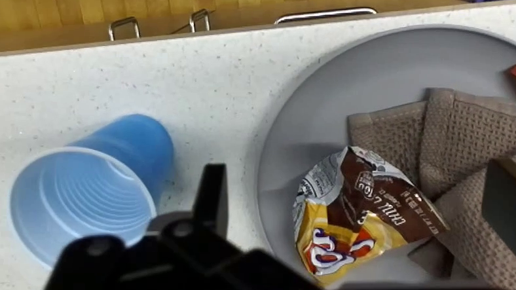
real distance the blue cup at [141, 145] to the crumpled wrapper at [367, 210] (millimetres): 170
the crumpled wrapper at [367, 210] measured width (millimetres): 96
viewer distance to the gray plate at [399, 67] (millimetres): 361
